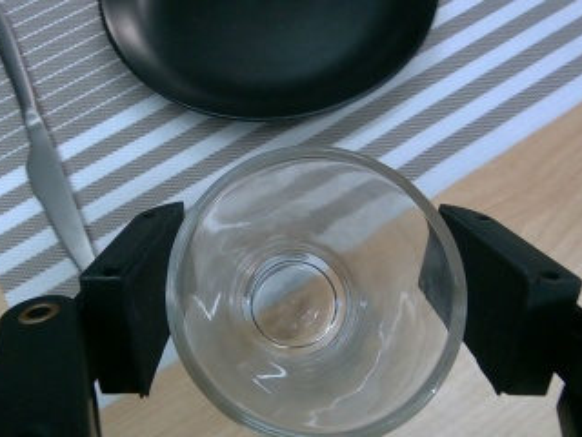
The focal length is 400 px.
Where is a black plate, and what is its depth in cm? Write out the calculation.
Location: (251, 59)
Opposite edges: (122, 60), (408, 60)
Apparent size = 408 - 122 = 286 px
Physical size: about 16.6 cm
Distance from the camera = focal length * physical size / apparent size = 400 * 16.6 / 286 = 23.2 cm
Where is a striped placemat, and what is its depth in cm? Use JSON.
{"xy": [515, 59], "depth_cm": 25.4}
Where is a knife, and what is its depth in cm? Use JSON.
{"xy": [50, 182], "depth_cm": 23.5}
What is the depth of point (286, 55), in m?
0.250
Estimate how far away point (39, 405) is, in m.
0.051
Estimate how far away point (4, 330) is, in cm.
6.4
